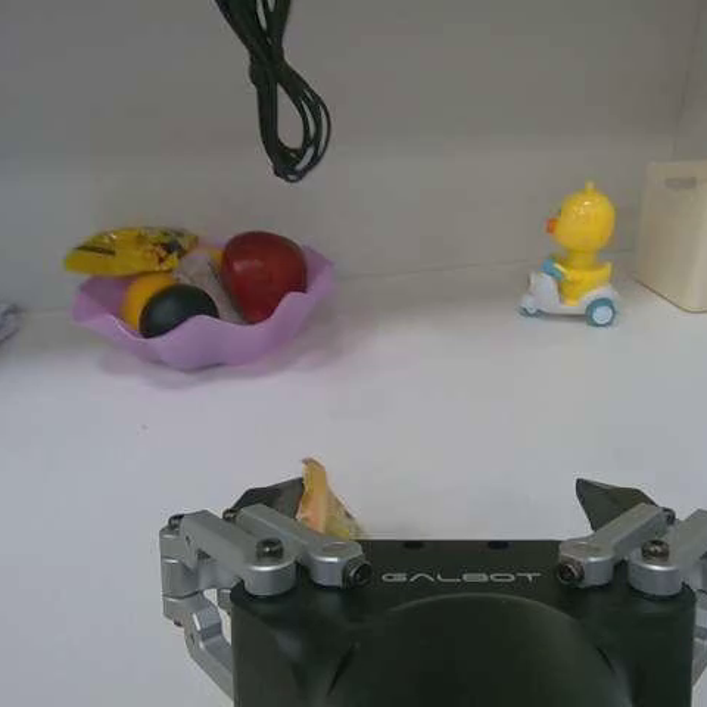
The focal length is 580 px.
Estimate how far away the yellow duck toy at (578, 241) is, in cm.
49.7
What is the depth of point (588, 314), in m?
0.521
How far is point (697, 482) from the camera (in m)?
0.333
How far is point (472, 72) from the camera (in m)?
0.582
